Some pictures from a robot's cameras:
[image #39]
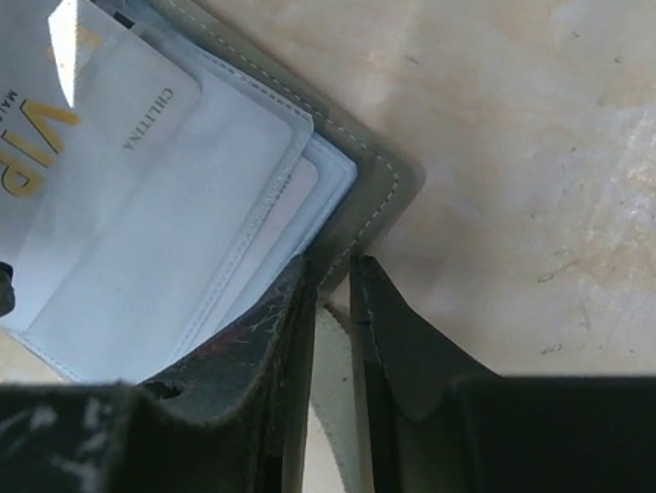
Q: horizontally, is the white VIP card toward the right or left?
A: left
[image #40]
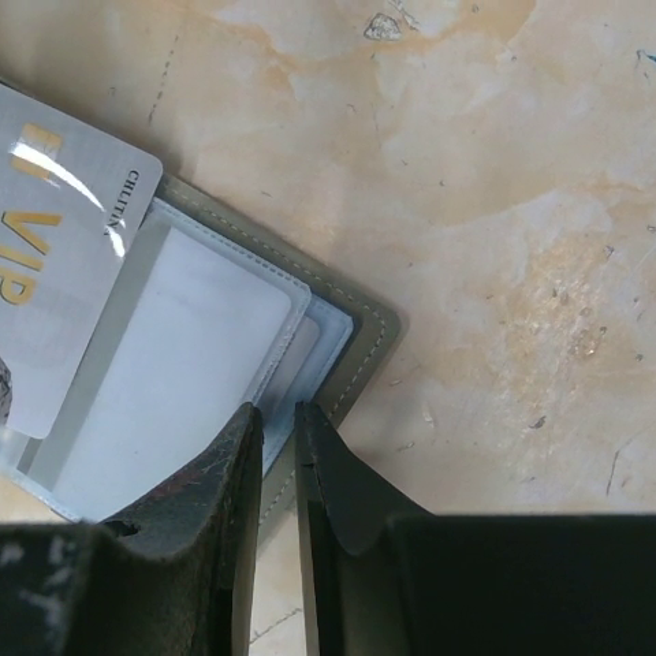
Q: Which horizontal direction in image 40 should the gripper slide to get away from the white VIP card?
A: right
